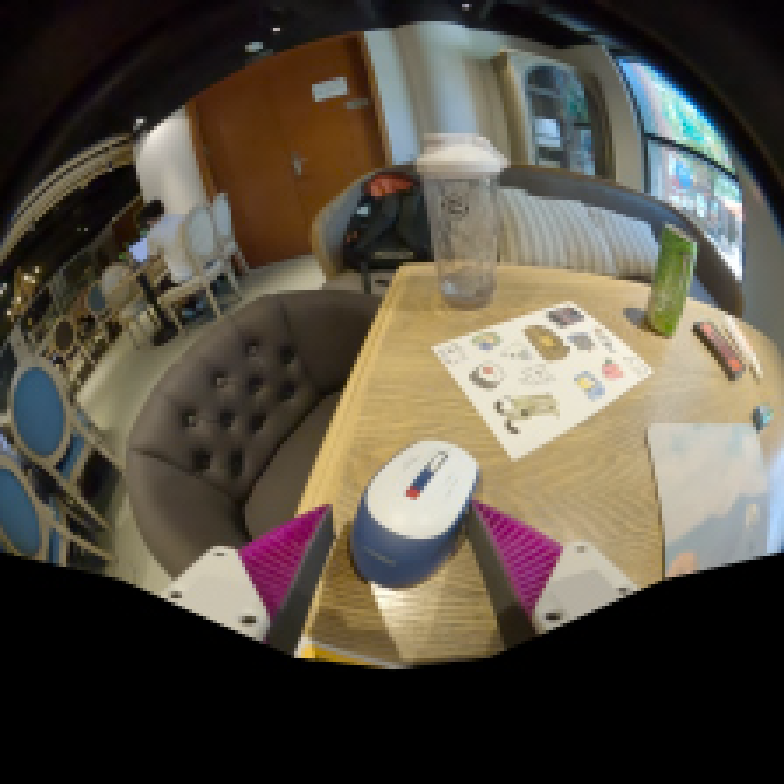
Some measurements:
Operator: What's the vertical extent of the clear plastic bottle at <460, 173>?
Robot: 21.2 centimeters
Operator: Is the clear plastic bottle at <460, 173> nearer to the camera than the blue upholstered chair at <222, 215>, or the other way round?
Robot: the clear plastic bottle
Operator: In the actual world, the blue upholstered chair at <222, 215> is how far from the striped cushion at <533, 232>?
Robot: 268.4 centimeters
